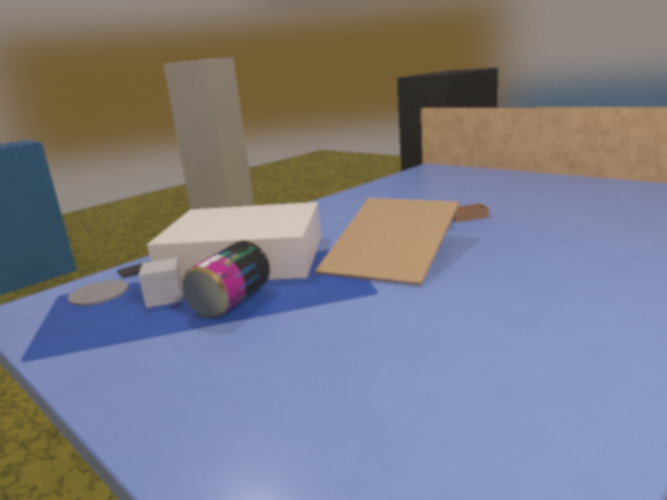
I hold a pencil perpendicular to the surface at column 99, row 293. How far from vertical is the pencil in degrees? about 1 degree
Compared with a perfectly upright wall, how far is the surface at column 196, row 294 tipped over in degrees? about 0 degrees
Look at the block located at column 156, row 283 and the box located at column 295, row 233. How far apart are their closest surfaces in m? about 0.018 m
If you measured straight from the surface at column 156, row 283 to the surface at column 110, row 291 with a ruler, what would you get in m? about 0.116 m
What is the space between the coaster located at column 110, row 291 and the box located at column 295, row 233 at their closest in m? about 0.042 m
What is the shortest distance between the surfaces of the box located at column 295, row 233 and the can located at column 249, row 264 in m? about 0.010 m
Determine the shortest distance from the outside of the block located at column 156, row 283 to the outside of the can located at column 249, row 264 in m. about 0.037 m
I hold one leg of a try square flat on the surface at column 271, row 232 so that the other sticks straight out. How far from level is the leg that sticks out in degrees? about 89 degrees
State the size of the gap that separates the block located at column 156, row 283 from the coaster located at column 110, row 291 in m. about 0.043 m
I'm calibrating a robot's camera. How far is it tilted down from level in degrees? about 20 degrees
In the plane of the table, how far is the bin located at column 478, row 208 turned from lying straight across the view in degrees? about 14 degrees
